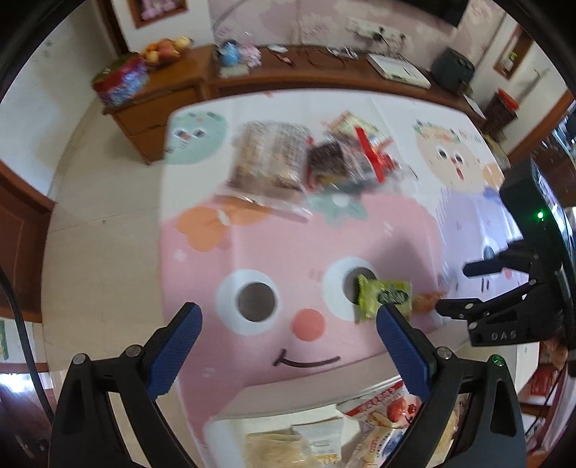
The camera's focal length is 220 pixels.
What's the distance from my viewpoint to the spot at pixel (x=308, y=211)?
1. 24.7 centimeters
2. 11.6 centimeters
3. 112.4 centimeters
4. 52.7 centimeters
1
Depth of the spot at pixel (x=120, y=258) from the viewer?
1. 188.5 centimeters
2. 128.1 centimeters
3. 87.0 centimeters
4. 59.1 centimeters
3
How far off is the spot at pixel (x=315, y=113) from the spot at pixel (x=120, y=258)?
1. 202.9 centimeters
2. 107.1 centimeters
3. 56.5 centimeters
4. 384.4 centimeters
2
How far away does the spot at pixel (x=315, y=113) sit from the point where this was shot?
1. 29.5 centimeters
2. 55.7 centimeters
1
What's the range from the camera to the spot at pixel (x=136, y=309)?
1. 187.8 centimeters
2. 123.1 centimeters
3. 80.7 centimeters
3
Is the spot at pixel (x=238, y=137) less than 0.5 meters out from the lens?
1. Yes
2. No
1
